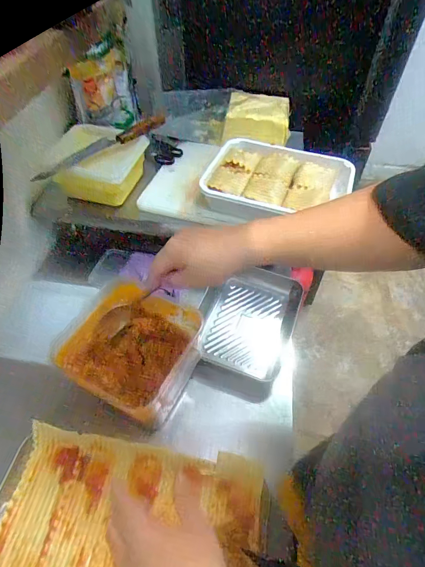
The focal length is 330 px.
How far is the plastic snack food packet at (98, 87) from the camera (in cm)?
79.7
